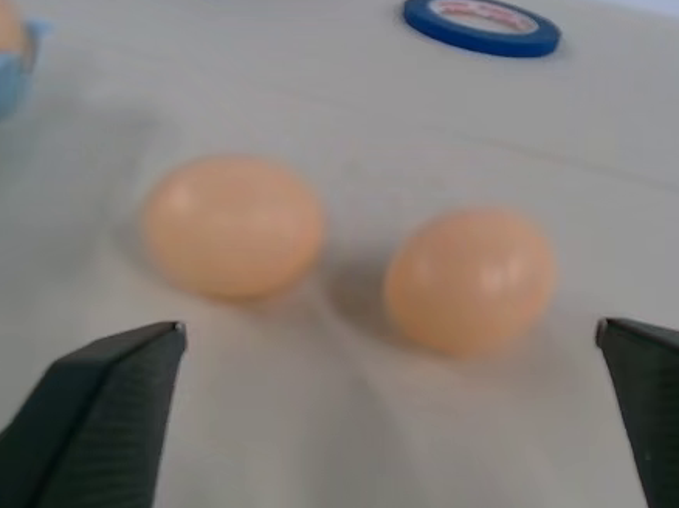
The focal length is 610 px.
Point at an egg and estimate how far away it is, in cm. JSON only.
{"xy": [472, 279], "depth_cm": 17.4}
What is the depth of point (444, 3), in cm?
47.9
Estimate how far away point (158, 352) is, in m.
0.090
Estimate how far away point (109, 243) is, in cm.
20.8
